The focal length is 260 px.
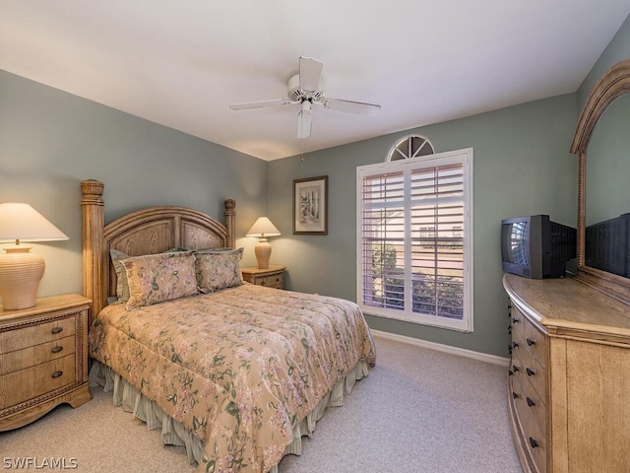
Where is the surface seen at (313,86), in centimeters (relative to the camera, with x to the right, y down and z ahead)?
(-1, -106, 186)

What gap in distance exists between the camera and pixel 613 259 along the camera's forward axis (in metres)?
1.57

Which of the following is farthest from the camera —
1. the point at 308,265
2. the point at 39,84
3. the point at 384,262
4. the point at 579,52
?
the point at 308,265

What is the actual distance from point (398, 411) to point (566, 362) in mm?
1327

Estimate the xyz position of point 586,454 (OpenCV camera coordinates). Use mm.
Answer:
(1115, 897, 1082)

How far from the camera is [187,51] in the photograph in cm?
188

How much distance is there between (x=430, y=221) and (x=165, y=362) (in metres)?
2.91

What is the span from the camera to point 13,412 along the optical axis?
1.79 metres

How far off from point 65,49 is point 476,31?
2.81 m

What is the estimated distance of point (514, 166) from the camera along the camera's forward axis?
268 centimetres

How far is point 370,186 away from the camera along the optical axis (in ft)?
11.8

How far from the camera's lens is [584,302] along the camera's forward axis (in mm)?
1383

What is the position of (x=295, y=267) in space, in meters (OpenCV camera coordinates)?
(-0.31, 0.51, 4.29)

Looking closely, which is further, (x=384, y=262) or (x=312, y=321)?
(x=384, y=262)

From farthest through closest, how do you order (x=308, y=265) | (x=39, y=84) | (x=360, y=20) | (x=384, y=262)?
1. (x=308, y=265)
2. (x=384, y=262)
3. (x=39, y=84)
4. (x=360, y=20)

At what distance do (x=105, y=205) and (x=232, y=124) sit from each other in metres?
1.59

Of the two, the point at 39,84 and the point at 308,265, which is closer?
the point at 39,84

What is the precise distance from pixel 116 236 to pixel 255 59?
85.4 inches

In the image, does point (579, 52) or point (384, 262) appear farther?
point (384, 262)

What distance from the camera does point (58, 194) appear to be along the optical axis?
2.40m

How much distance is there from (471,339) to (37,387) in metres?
3.87

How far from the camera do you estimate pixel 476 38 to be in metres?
1.75

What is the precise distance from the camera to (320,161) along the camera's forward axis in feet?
13.2
